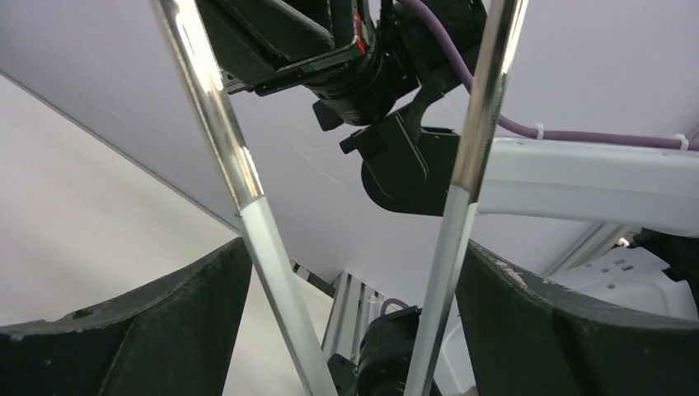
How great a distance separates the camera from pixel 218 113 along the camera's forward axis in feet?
0.327

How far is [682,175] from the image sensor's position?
222mm

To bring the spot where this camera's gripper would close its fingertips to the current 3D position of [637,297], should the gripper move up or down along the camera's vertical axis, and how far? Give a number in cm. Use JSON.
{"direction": "down", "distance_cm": 4.8}

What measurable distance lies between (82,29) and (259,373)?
0.583m

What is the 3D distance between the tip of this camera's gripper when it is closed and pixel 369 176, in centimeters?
10.4

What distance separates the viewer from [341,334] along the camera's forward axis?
50.0cm

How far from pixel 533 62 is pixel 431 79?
0.364 metres

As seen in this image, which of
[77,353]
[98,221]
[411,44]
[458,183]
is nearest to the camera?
[77,353]

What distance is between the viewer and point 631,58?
1.631 ft

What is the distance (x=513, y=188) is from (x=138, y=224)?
41.9cm

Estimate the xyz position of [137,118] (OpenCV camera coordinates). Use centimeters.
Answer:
(-35.6, -13.2, 57.7)

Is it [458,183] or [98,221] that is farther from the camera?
[98,221]

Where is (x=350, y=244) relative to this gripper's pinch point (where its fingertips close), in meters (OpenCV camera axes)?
(-0.006, 0.061, 0.483)

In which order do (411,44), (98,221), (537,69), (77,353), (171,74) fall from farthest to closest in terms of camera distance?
1. (171,74)
2. (537,69)
3. (98,221)
4. (411,44)
5. (77,353)

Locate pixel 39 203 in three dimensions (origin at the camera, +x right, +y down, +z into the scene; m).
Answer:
(-0.331, 0.004, 0.370)

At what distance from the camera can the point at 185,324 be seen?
0.089 m

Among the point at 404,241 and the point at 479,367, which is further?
the point at 404,241

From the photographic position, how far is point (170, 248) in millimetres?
433

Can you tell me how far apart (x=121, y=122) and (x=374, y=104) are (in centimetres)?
52.2

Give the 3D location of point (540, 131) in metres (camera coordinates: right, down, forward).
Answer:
(0.128, -0.047, 0.246)

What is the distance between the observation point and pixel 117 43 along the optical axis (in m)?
0.554

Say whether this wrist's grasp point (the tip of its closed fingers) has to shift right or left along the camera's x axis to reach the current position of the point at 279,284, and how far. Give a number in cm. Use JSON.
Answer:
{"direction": "left", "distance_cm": 2.2}

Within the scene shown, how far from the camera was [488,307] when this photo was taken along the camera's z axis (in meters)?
0.107

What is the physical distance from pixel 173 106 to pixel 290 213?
25.8 cm

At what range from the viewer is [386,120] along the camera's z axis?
0.231 metres

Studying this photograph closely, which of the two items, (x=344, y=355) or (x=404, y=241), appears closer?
(x=344, y=355)

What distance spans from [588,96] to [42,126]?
0.760 metres
